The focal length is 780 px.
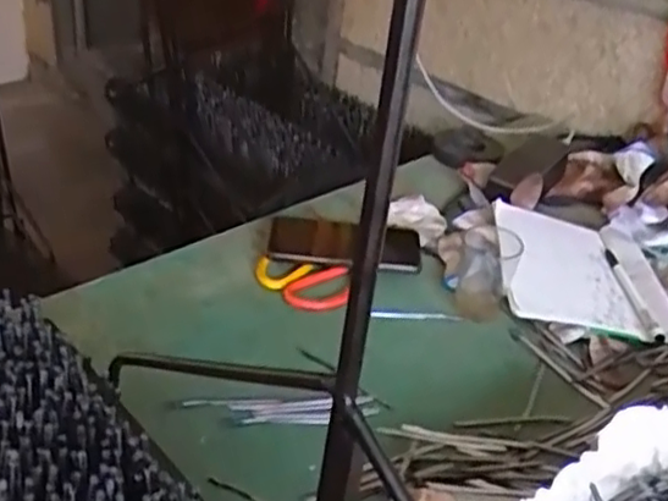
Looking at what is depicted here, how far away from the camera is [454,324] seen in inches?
30.46

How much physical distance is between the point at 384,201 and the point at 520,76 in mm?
1009

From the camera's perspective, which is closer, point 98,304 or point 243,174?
point 98,304

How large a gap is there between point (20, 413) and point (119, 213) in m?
1.289

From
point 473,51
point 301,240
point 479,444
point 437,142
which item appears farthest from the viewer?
point 473,51

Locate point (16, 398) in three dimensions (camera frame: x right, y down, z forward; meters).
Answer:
(-0.183, 0.086, 0.449)

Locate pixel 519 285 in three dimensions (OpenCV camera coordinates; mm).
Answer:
(183, 34, 767)

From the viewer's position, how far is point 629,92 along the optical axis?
3.830 feet

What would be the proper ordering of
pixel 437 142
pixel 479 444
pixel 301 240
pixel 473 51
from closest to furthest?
1. pixel 479 444
2. pixel 301 240
3. pixel 437 142
4. pixel 473 51

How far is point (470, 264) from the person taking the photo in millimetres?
809

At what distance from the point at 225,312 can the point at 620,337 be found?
0.389 metres

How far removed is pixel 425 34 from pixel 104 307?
75.3 cm

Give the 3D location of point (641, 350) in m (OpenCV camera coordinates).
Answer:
(0.296, 0.096, 0.747)

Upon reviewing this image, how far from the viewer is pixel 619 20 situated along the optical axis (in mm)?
1100

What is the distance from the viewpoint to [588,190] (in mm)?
1029

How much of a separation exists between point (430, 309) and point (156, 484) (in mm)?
438

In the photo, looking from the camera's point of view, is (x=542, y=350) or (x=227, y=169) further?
(x=227, y=169)

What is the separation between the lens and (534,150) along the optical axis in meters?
1.024

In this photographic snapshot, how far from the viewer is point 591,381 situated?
0.714 meters

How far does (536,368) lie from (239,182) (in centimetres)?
72.5

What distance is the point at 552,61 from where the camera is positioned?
3.872ft

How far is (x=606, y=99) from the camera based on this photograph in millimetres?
1194
